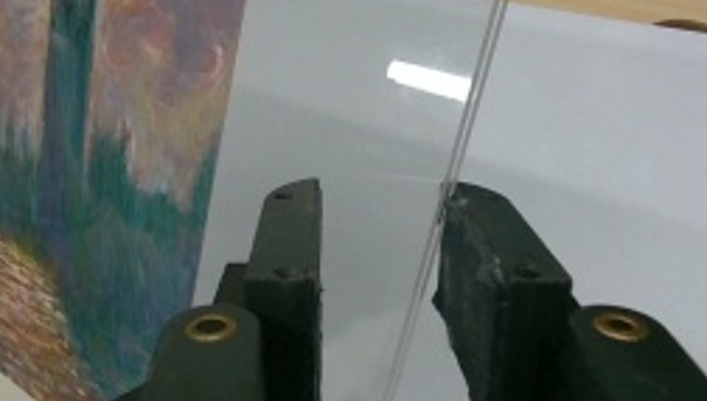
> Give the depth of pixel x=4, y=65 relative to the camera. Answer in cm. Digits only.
15.8
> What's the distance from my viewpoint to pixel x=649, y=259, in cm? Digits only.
26.8
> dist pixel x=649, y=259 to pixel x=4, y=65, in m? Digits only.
0.254
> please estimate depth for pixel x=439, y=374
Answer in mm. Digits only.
251
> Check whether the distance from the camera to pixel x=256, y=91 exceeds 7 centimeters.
Yep
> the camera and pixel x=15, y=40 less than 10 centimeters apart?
Nope
